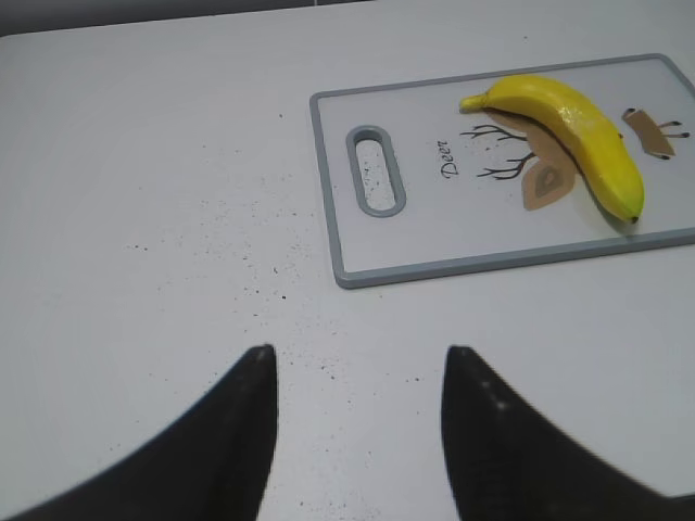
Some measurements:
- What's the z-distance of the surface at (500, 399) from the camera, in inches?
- The camera is 3.6 inches from the surface at (500, 399).
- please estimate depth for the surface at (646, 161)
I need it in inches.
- Estimated at 17.3 inches.
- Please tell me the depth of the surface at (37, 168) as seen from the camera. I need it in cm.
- 47.0 centimetres.
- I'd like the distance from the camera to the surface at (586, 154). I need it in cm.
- The camera is 41.2 centimetres from the surface at (586, 154).
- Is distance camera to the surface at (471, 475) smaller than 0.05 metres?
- No.
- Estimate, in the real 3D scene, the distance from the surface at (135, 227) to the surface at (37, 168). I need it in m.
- Estimated: 0.122 metres.
